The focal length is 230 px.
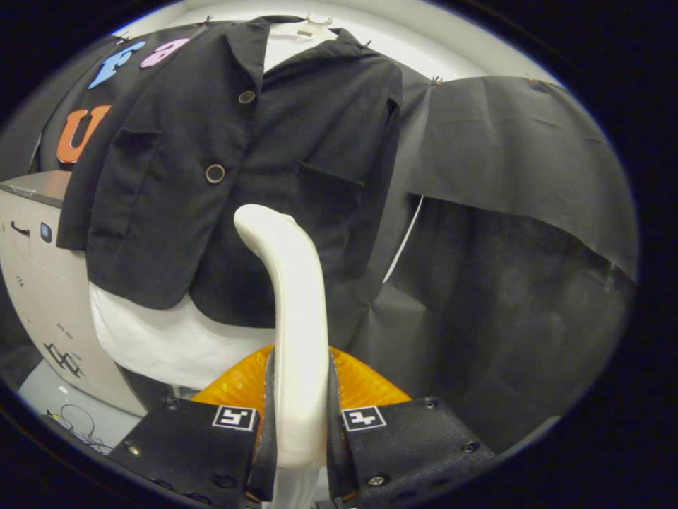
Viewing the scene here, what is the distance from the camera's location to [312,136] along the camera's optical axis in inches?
9.71

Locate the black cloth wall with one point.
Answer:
(517, 234)

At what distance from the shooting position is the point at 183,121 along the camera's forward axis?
180mm

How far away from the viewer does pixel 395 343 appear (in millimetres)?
818

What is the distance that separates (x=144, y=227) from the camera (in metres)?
0.199

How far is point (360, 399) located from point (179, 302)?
287 mm

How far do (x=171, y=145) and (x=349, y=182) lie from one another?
0.238 metres

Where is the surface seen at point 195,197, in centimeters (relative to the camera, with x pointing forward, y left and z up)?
(21.3, 16.0, 7.6)

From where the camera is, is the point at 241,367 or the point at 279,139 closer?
the point at 241,367

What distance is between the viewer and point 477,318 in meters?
0.558

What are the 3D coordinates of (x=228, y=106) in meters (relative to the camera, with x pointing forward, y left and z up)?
(0.195, 0.125, 0.212)

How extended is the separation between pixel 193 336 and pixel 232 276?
0.133m

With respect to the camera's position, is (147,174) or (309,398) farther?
(147,174)

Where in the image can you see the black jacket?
[241, 177]

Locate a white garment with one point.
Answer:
[164, 339]

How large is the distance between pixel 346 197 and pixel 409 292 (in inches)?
26.83

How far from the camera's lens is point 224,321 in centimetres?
27.0

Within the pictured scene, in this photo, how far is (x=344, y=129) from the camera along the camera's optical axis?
0.863 feet

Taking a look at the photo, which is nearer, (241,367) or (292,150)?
(241,367)

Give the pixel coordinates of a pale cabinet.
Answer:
(42, 283)

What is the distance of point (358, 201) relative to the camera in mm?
312
